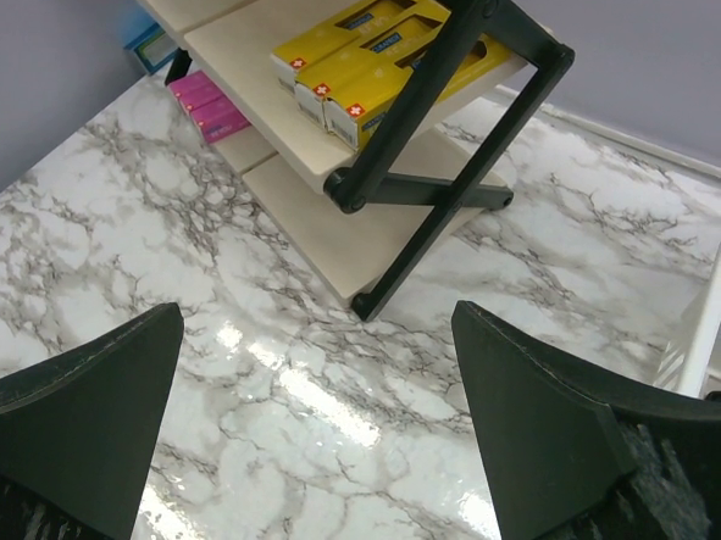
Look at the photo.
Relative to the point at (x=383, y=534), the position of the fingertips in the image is higher.
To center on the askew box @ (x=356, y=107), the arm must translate right.
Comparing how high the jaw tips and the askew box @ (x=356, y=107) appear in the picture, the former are lower.
